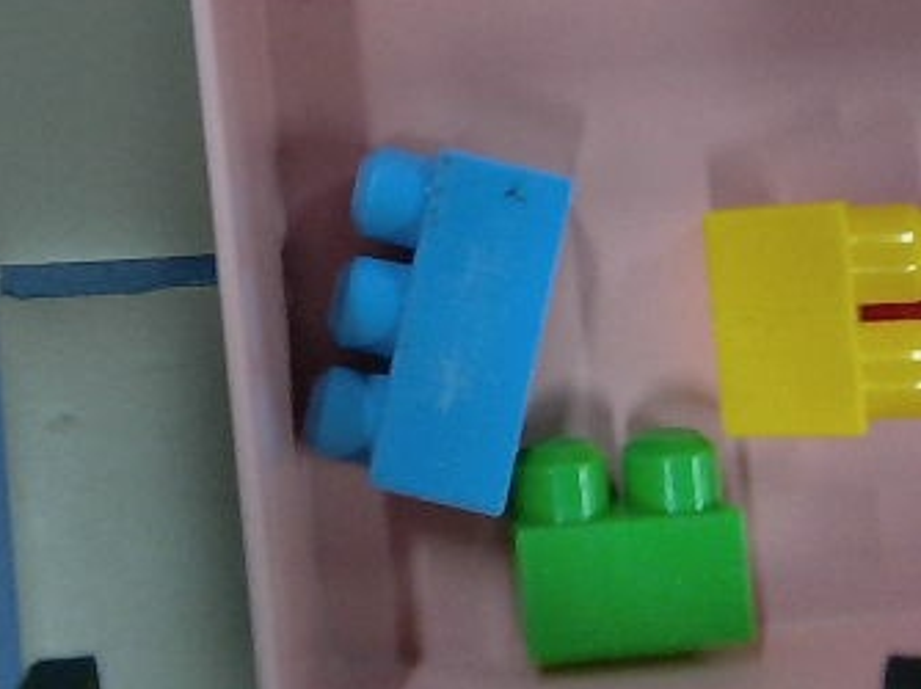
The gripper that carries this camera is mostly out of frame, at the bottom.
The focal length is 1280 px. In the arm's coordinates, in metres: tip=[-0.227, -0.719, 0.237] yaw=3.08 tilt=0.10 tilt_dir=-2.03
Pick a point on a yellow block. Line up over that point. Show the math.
Yellow block: pixel (809, 367)
Where the gripper would land: (424, 419)
Error right in the image ≈ 0.104 m
Error up in the image ≈ 0.011 m
Image right, in the arm's axes = (cos(yaw), sin(yaw)) = (cos(3.08), sin(3.08)) = (-0.998, 0.062)
Image up, in the arm's axes = (-sin(yaw), cos(yaw)) = (-0.062, -0.998)
Move = error right · image right + error up · image up = 0.104 · (-0.998, 0.062) + 0.011 · (-0.062, -0.998) = (-0.104, -0.005) m
New position = tip + move = (-0.227, -0.719) + (-0.104, -0.005) = (-0.331, -0.724) m
Length of the move = √((-0.104)² + (-0.005)²) = 0.104 m
Lined up before moving (within 0.02 m)? 0.104 ≥ 0.02, so no
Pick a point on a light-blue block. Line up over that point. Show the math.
Light-blue block: pixel (459, 318)
Where the gripper would land: (424, 419)
Error right in the image ≈ 0.010 m
Error up in the image ≈ 0.027 m
Image right, in the arm's axes = (cos(yaw), sin(yaw)) = (cos(3.08), sin(3.08)) = (-0.998, 0.062)
Image up, in the arm's axes = (-sin(yaw), cos(yaw)) = (-0.062, -0.998)
Move = error right · image right + error up · image up = 0.010 · (-0.998, 0.062) + 0.027 · (-0.062, -0.998) = (-0.012, -0.026) m
New position = tip + move = (-0.227, -0.719) + (-0.012, -0.026) = (-0.239, -0.745) m
Length of the move = √((-0.012)² + (-0.026)²) = 0.029 m
Lined up before moving (within 0.02 m)? 0.029 ≥ 0.02, so no
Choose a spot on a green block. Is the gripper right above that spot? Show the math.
Green block: pixel (635, 580)
Where the gripper would land: (424, 419)
Error right in the image ≈ 0.058 m
Error up in the image ≈ -0.047 m
Image right, in the arm's axes = (cos(yaw), sin(yaw)) = (cos(3.08), sin(3.08)) = (-0.998, 0.062)
Image up, in the arm's axes = (-sin(yaw), cos(yaw)) = (-0.062, -0.998)
Move = error right · image right + error up · image up = 0.058 · (-0.998, 0.062) + (-0.047) · (-0.062, -0.998) = (-0.055, 0.051) m
New position = tip + move = (-0.227, -0.719) + (-0.055, 0.051) = (-0.282, -0.668) m
Length of the move = √((-0.055)² + 0.051²) = 0.075 m
Lined up (within 0.02 m)? 0.075 ≥ 0.02, so no
